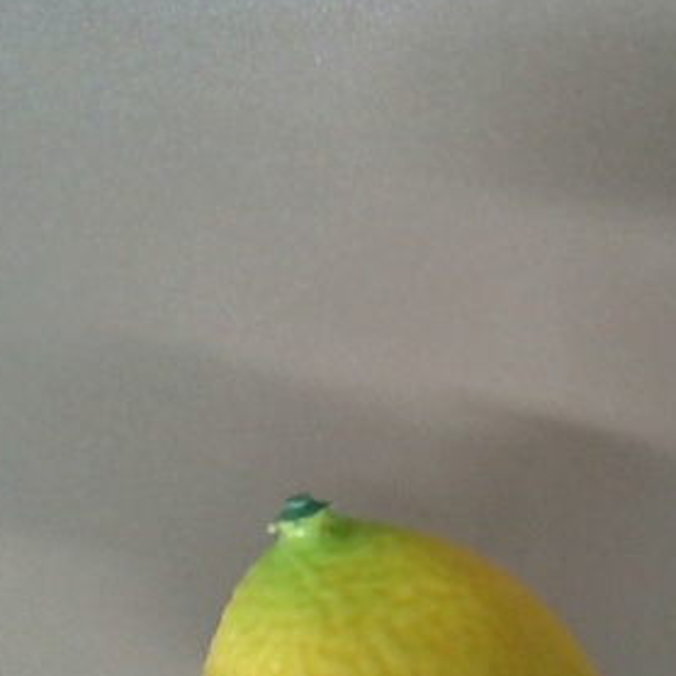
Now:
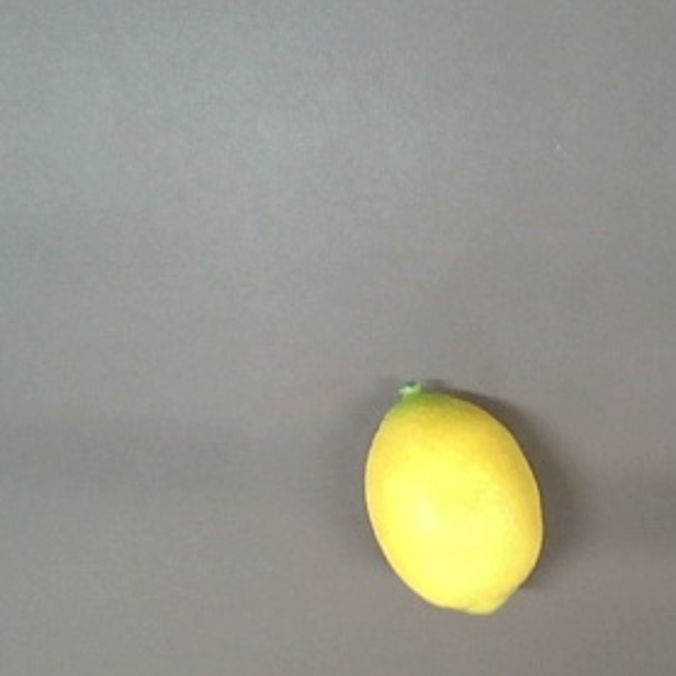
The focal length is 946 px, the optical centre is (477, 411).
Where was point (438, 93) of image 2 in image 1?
out of view
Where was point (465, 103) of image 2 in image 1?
out of view
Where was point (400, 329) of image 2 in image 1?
[281, 168]
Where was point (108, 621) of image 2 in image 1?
out of view
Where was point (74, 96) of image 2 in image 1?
out of view
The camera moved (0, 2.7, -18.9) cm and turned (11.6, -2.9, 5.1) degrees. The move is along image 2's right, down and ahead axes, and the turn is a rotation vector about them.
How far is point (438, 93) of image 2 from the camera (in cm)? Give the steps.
Match in image 1: out of view, so can't triangulate
Depth ≈ 36.4 cm
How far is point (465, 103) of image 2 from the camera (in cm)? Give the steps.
Match in image 1: out of view, so can't triangulate
Depth ≈ 36.4 cm
